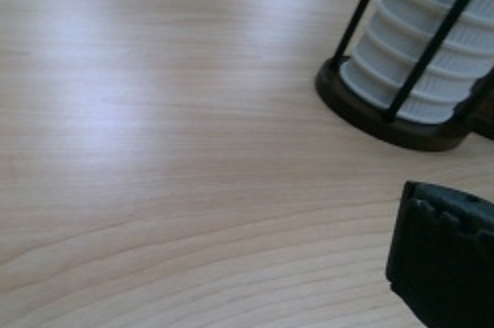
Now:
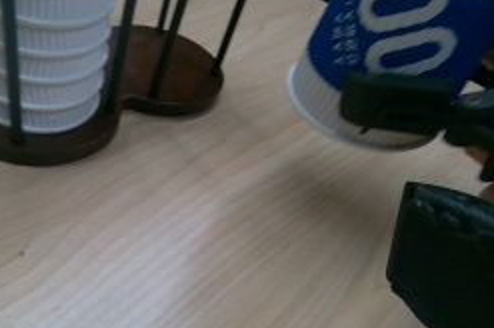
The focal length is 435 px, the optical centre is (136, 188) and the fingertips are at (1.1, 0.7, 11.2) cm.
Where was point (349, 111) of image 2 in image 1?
out of view
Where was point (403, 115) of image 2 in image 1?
out of view
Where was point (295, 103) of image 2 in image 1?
out of view
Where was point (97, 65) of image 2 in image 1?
[480, 72]
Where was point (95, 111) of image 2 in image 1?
[449, 117]
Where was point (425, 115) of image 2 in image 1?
out of view
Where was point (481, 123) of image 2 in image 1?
out of view
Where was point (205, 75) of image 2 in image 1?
out of view
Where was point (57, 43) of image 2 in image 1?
[473, 38]
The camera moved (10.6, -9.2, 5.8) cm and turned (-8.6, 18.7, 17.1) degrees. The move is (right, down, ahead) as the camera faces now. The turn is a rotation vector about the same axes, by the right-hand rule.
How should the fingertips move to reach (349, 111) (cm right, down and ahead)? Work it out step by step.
Match in image 1: out of view, so can't triangulate
Depth ≈ 18.6 cm
Right of the camera = (x - centre x) * depth / focal length = (349 - 136) * 18.6 / 435 = 9.1 cm
Down from the camera = (y - centre y) * depth / focal length = (111 - 188) * 18.6 / 435 = -3.3 cm
Offset = (right, down, depth) - fingertips = (9.1, -3.3, 18.6) - (1.1, 0.7, 11.2) = (8.0, -4.0, 7.4) cm
Would closing now pinch that exact spot? no
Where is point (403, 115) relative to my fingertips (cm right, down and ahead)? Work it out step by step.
Match in image 1: out of view, so can't triangulate
Depth ≈ 17.6 cm
Right of the camera = (x - centre x) * depth / focal length = (403 - 136) * 17.6 / 435 = 10.8 cm
Down from the camera = (y - centre y) * depth / focal length = (115 - 188) * 17.6 / 435 = -3.0 cm
Offset = (right, down, depth) - fingertips = (10.8, -3.0, 17.6) - (1.1, 0.7, 11.2) = (9.7, -3.7, 6.4) cm
Would closing now pinch that exact spot? no
